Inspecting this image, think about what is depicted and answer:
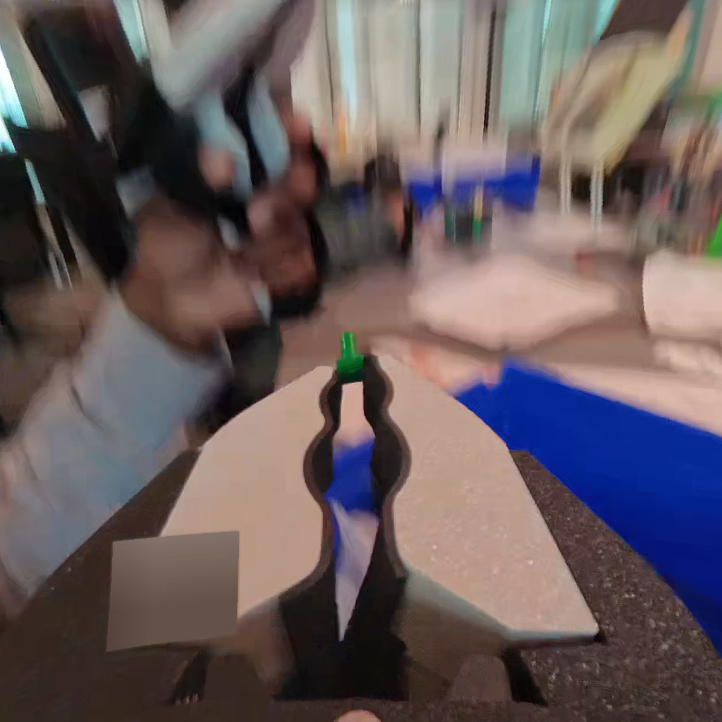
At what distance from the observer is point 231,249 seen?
0.791 ft

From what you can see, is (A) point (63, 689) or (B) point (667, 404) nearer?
(A) point (63, 689)

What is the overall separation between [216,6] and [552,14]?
603.1 cm

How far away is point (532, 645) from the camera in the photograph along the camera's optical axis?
0.194 feet

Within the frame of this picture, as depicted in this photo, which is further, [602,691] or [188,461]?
[188,461]

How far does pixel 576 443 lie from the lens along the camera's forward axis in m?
0.329

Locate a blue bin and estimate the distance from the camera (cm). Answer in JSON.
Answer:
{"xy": [660, 487], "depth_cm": 29.1}

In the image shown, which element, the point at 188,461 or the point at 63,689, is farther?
the point at 188,461

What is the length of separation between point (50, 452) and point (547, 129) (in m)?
1.227

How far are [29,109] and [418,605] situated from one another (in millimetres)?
4436

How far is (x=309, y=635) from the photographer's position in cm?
6.9

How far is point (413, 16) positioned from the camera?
15.543 ft

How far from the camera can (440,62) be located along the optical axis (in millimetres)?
5060

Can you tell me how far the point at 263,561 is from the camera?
0.229 feet

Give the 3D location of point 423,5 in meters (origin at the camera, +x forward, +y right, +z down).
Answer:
(4.750, 0.557, -3.153)

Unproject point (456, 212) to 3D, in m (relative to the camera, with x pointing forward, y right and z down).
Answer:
(1.032, 0.193, -0.293)

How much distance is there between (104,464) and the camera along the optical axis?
0.947 ft
